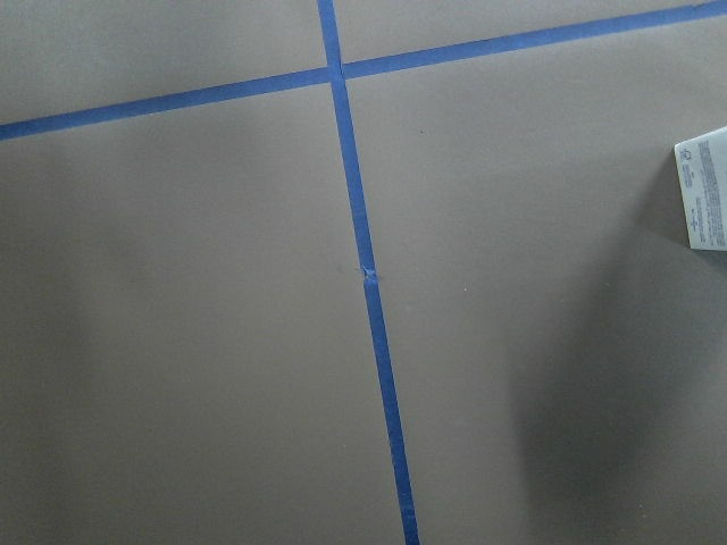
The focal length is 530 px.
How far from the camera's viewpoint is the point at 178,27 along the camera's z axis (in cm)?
34.2

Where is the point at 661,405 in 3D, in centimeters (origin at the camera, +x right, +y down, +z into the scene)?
(20.0, 8.8, 35.5)

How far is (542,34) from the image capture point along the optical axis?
337 mm

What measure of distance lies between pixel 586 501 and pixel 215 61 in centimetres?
38.6

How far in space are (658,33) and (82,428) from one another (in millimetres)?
463

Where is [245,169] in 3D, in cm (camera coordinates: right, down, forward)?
(-7.8, -7.0, 34.8)

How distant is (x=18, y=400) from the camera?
364 mm

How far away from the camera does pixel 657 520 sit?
0.361 m

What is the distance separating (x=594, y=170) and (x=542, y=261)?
0.067 metres

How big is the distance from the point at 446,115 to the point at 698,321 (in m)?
0.215

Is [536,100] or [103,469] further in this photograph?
[103,469]

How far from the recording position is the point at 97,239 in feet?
1.162

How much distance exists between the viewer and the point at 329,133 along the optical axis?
1.133 ft

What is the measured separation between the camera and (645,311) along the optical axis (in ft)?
1.148

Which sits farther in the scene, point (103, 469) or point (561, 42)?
point (103, 469)

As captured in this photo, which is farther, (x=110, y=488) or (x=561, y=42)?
(x=110, y=488)

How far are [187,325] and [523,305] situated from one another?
0.225 m

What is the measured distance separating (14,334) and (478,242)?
0.322m

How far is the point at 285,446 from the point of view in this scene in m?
0.363

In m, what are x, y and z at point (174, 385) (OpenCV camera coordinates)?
(-0.130, 0.075, 0.361)

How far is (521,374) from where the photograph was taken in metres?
0.355
